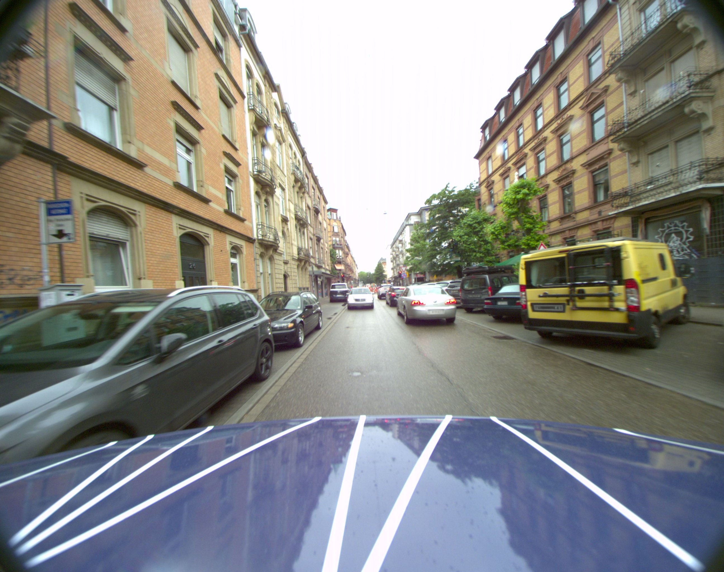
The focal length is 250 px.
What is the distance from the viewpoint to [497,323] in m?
9.54

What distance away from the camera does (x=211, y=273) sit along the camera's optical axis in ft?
31.6

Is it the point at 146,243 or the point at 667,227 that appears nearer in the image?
the point at 146,243

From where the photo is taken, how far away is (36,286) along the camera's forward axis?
4.22 m

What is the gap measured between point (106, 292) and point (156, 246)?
1622 millimetres

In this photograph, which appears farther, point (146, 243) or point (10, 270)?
point (146, 243)

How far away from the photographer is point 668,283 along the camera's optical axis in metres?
5.62

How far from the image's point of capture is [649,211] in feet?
40.6

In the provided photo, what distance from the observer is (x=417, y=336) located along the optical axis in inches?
319

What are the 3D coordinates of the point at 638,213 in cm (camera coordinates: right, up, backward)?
(1357, 371, -1252)

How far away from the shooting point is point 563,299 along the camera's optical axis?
5.40 metres

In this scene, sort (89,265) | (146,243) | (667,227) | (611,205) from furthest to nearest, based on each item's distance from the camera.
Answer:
1. (611,205)
2. (667,227)
3. (146,243)
4. (89,265)

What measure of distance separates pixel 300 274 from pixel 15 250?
61.4ft

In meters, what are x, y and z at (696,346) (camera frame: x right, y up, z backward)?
(7.09, -1.23, -5.42)

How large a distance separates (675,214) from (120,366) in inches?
735

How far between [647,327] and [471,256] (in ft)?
82.8

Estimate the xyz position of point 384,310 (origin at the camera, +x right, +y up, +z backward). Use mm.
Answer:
(1353, -1401, -16571)

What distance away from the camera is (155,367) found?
2.09 metres

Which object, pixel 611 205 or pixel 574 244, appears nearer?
pixel 611 205

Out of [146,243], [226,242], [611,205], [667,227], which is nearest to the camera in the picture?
[146,243]

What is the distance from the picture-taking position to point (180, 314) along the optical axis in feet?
9.16

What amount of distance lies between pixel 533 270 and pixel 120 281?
997cm

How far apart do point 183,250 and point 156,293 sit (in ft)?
9.95
